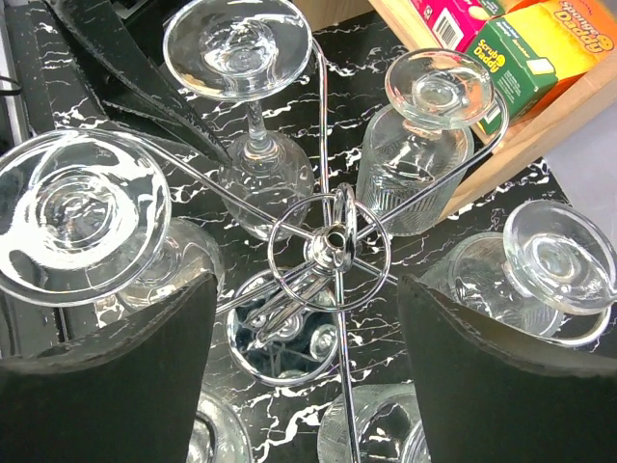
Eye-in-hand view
Can you see whether the spot at pixel <253, 31> or the spot at pixel <158, 367> is farther from the camera?
a) the spot at pixel <158, 367>
b) the spot at pixel <253, 31>
b
Please tell me the depth of the spot at pixel <441, 45> as seen from the camera.
a) 37.4 cm
b) 24.3 cm
a
110 cm: is the spot at pixel <555, 149> farther than that from the camera?
a) Yes
b) No
b
How far apart, point to point, are the spot at pixel <139, 432> and the spot at pixel <441, 45>?
a) 20.0 cm
b) 4.8 cm
c) 9.8 cm
d) 40.9 cm
d
Which is the more distant of the spot at pixel <139, 432> and the spot at pixel <568, 275>?
a) the spot at pixel <139, 432>
b) the spot at pixel <568, 275>
b
Calculate the distance from the spot at pixel <558, 279> to the spot at pixel <568, 275>.
0.6 cm
